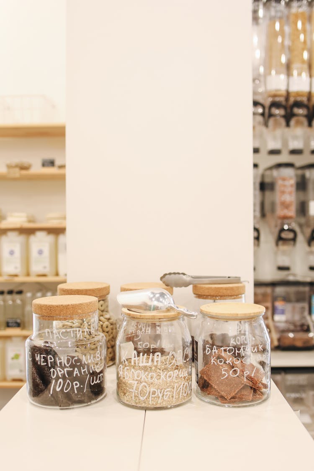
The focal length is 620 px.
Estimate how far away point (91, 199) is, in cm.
141.3
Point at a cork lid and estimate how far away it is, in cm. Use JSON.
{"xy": [64, 306], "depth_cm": 108.5}
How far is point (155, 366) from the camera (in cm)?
108.2
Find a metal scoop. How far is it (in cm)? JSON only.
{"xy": [150, 302], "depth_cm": 109.7}
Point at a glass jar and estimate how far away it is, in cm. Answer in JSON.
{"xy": [65, 353], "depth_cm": 108.0}
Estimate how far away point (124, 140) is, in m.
1.41
